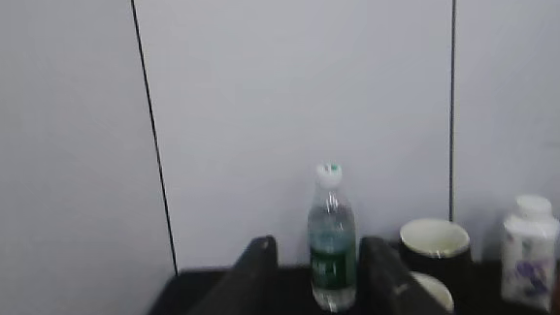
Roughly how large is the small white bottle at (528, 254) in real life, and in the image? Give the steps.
True size ≈ 13.2 cm
Opposite edges: (523, 304), (535, 196)
Size in the image = √((535 − 523)² + (304 − 196)²) = 109 px
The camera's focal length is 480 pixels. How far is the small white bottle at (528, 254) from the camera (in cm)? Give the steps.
Depth = focal length × true size / size in the image = 480 × 13.2 / 109 = 58.1 cm
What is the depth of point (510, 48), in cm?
61.7
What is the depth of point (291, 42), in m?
0.622
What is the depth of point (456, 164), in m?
0.657
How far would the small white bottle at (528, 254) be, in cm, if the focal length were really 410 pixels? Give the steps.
Depth = focal length × true size / size in the image = 410 × 13.2 / 109 = 49.7 cm
